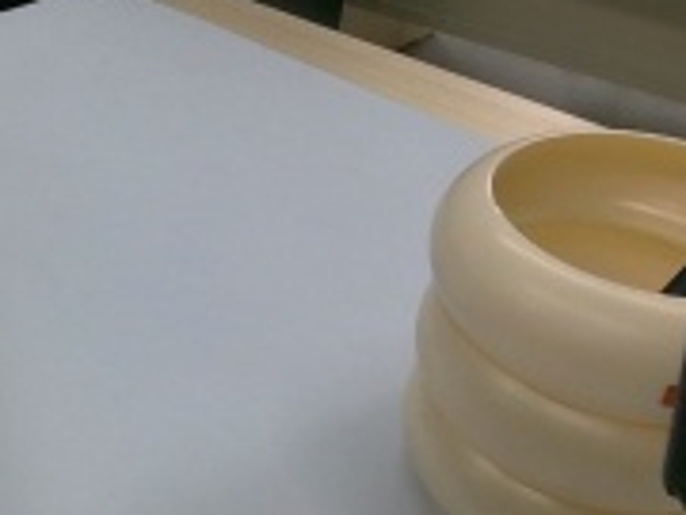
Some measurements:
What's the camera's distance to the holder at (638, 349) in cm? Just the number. 19.2
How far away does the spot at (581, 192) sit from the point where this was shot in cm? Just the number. 26.2
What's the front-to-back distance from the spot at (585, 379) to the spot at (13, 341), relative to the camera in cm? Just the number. 10.6
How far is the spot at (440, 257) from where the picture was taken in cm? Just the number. 22.4
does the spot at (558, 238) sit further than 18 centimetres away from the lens Yes
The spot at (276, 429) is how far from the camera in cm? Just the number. 28.3
